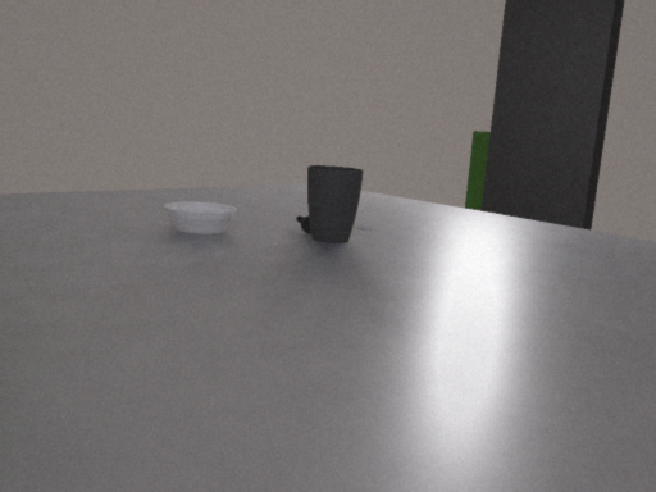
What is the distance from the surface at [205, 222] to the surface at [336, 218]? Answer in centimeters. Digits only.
16.4
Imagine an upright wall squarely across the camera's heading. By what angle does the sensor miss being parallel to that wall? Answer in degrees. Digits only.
11
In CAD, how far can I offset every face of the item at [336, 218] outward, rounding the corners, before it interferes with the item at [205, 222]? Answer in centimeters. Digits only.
9.5
